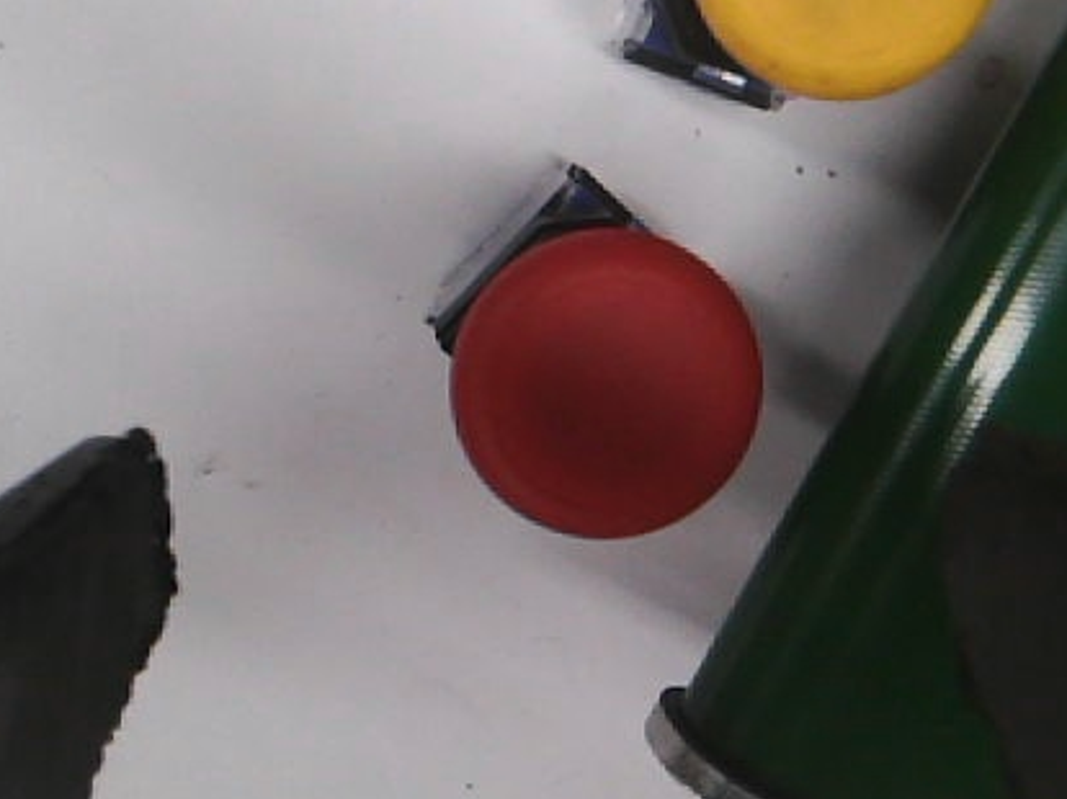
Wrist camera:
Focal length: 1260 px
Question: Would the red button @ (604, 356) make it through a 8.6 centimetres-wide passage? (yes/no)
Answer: Yes.

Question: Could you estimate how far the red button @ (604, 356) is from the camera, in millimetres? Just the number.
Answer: 152

